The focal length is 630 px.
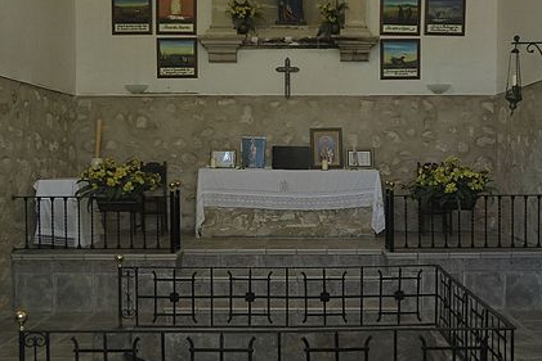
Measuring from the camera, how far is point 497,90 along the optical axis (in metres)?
8.90

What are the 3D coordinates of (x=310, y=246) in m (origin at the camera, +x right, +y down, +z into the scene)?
(0.44, 0.72, 6.85)

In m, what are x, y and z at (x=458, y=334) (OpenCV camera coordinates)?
(1.34, 1.10, 4.41)

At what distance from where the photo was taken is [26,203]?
6660 millimetres

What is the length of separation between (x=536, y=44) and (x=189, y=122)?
191 inches

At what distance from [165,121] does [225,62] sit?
4.04 ft

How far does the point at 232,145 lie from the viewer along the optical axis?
9.16 m

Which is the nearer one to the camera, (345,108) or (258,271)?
(258,271)

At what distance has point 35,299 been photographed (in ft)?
21.0

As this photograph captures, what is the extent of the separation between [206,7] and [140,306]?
496cm

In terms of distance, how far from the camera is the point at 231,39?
8.98 metres

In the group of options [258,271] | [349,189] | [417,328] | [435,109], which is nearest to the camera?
[417,328]

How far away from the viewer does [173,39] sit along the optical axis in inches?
362

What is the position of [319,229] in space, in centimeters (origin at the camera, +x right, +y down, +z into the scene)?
(60, 59, 759)

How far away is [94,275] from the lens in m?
6.32

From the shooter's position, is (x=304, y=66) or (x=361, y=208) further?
(x=304, y=66)

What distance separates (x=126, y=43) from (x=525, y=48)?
548 cm

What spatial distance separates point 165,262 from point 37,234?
159 cm

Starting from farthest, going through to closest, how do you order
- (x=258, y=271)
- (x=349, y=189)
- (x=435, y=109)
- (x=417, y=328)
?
(x=435, y=109)
(x=349, y=189)
(x=258, y=271)
(x=417, y=328)

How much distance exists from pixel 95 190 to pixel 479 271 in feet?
13.4

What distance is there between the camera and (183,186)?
30.2 feet

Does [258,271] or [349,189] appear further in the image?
[349,189]

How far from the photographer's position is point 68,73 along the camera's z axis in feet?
29.0
